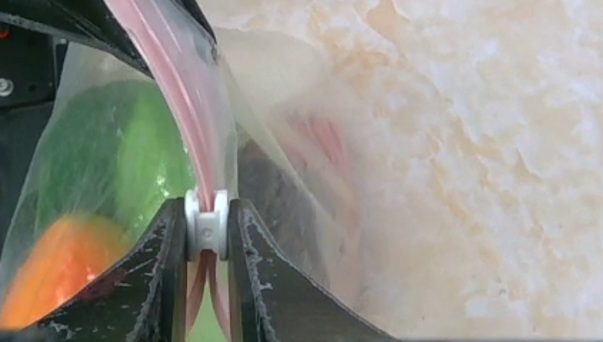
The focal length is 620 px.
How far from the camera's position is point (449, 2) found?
485mm

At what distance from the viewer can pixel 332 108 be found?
447 millimetres

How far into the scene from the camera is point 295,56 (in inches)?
17.89

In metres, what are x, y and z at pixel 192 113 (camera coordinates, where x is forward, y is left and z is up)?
(0.134, 0.024, 0.013)

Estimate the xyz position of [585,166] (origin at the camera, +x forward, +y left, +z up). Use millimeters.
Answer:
(450, -193, 4)

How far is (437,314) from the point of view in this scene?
41.7cm

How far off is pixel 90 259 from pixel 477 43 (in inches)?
14.70

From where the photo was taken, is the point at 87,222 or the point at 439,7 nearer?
the point at 87,222

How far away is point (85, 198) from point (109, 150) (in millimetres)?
17

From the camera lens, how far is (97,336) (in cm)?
7.1

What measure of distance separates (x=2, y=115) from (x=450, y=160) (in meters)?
0.33

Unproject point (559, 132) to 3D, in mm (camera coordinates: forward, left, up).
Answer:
(457, -179, 28)

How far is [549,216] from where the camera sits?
1.438 feet

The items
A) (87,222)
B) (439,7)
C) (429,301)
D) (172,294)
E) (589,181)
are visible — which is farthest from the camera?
(439,7)

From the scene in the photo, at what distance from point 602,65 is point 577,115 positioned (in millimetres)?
46

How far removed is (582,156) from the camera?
45.2 cm

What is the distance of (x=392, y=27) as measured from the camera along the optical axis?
1.563ft

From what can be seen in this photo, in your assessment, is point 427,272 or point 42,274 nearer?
point 42,274

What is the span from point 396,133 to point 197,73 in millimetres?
325

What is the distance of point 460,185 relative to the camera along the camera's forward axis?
0.44 meters

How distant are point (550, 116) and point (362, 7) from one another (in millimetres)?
157

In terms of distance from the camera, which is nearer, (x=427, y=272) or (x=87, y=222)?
(x=87, y=222)

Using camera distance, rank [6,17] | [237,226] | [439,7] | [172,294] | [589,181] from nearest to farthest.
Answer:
[172,294] < [237,226] < [6,17] < [589,181] < [439,7]
